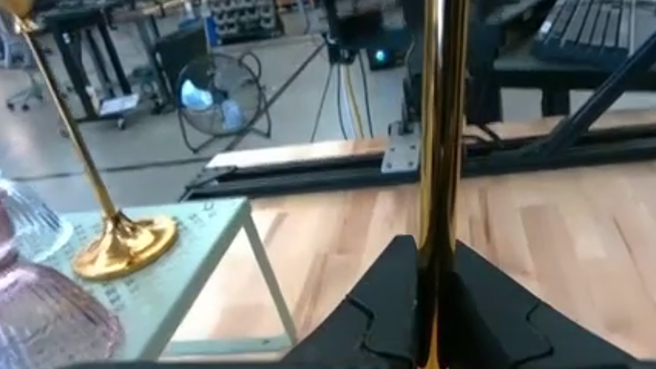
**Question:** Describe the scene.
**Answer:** A gripper with dark fingers holds a shiny gold rod above a light wooden work surface. To the left, a pale green rack holds a gold stand with a round base and some ribbed glassware, part of it pinkish. Behind are a black metal frame, a keyboard, a floor fan and other workshop equipment.

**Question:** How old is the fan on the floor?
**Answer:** The photo doesn't show how old the fan is, so I can't tell.

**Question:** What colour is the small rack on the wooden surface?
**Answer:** The small rack is pale green.

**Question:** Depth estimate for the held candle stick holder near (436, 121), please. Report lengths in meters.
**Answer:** 0.082 m.

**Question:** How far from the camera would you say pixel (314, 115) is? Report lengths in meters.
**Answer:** 3.556 m.

